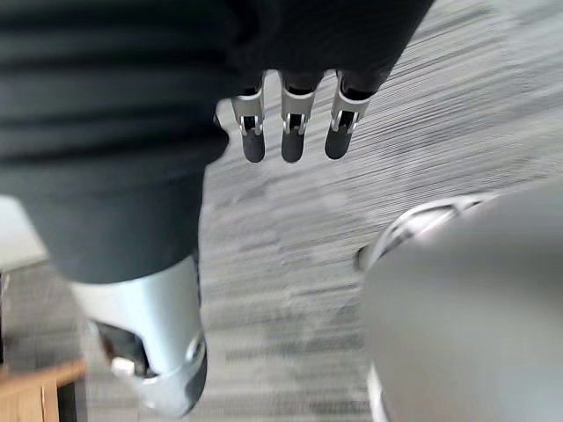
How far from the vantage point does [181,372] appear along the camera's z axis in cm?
8.7

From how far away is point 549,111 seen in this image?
1.655 feet

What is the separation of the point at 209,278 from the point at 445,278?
22.67 inches

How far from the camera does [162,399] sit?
0.304 feet

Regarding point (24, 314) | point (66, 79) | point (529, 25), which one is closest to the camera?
point (66, 79)

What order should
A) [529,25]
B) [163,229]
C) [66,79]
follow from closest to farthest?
[66,79] < [163,229] < [529,25]

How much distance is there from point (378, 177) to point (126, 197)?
0.58m

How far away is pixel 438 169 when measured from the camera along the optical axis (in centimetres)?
54.2

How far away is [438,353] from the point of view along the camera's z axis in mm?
145

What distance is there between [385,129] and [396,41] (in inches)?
22.97

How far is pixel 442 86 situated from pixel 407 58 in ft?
0.33

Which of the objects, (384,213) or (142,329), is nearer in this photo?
(142,329)

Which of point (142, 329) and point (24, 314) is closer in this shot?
point (142, 329)

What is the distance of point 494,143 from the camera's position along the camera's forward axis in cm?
52.2

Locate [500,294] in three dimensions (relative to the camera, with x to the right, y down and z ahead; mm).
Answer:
(119, 38, 139)

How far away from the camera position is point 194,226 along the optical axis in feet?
0.24

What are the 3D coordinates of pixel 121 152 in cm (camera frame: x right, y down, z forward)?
(-2.9, -1.3, 5.1)

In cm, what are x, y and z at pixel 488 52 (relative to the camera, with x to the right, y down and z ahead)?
(45.1, -35.7, 55.0)

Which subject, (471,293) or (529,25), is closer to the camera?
(471,293)

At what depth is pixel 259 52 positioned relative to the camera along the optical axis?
0.190ft

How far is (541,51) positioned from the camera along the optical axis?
0.52 meters

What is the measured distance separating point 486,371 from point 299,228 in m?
0.48

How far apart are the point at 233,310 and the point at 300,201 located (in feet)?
0.99
